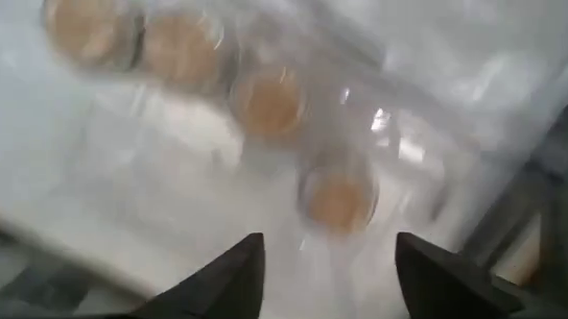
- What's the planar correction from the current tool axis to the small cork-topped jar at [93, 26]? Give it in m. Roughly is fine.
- Go 0.09 m left and 0.07 m up.
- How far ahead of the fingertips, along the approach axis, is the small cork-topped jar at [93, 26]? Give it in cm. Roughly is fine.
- 6 cm forward.
